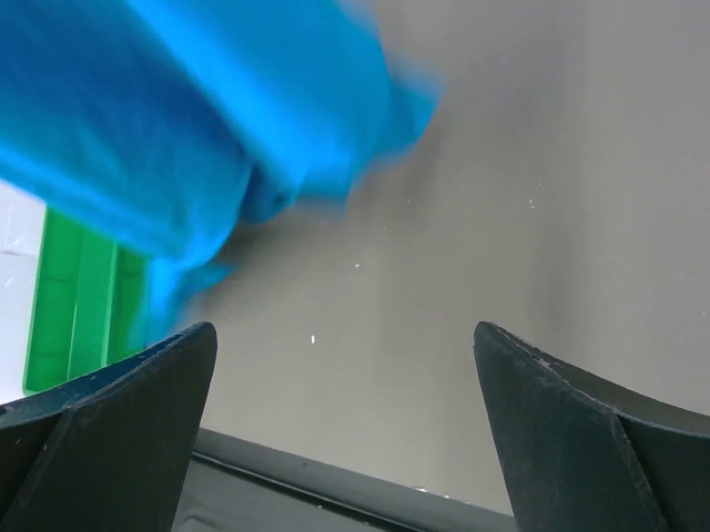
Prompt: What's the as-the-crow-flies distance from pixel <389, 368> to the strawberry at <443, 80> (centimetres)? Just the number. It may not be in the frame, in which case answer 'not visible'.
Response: not visible

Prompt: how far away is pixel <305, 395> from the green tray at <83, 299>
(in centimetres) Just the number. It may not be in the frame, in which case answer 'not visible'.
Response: 50.5

